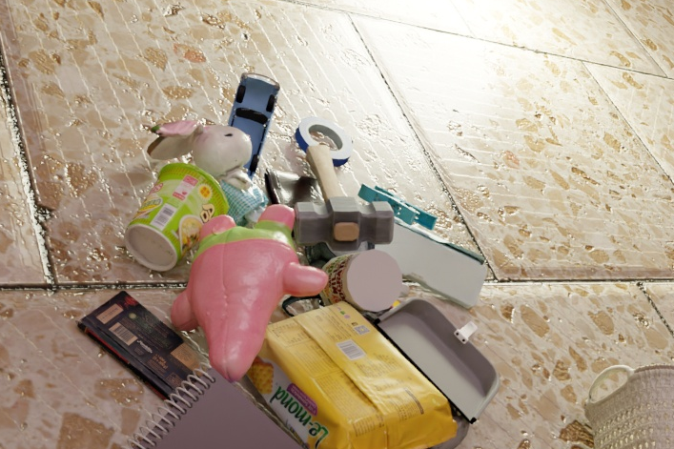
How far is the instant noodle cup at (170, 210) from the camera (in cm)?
105.0
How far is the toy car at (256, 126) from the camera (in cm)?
120.0
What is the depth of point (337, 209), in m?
1.148
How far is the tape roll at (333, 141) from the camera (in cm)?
136.0
